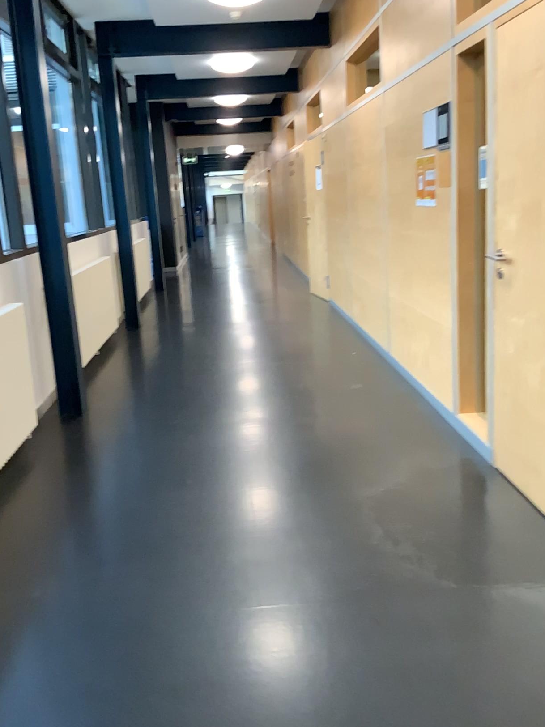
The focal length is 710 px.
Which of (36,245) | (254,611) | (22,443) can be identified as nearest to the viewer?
(254,611)

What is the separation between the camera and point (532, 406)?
9.82ft

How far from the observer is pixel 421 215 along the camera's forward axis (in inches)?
169

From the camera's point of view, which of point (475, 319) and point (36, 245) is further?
point (36, 245)

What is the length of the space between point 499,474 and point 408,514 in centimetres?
61

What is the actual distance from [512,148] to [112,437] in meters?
2.70

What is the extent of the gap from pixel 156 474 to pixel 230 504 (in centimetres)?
57

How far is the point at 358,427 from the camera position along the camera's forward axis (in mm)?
4177

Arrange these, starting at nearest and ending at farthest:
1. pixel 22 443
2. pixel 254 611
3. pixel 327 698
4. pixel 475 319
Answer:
pixel 327 698
pixel 254 611
pixel 475 319
pixel 22 443

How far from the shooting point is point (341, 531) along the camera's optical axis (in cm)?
297

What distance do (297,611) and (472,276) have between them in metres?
2.12

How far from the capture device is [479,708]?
6.38 feet

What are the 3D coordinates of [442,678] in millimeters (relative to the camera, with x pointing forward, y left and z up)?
(2066, -479, -890)

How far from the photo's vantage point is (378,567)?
2.67 metres

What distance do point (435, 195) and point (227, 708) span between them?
3.05 meters

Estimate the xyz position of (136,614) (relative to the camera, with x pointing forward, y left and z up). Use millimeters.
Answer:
(2456, 461, -852)

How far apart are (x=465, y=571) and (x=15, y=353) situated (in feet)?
8.73

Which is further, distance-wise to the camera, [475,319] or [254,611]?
[475,319]

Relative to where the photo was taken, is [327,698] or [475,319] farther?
[475,319]

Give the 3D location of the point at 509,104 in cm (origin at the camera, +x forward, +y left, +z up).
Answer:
(286, -96, 105)

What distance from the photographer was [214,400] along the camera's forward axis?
4828 millimetres

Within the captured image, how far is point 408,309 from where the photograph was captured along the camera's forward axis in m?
4.61

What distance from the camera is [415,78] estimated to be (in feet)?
13.4
